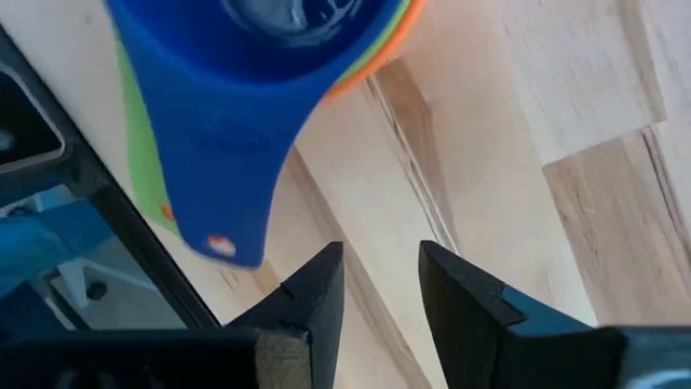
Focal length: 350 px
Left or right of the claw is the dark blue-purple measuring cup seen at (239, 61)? Pretty sure it's left.
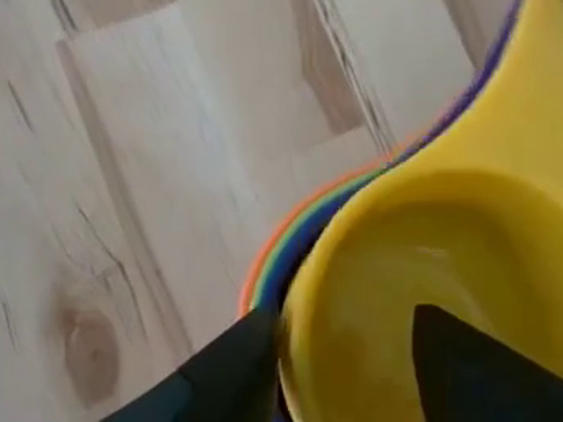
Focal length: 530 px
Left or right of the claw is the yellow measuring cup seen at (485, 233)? Pretty sure it's right.
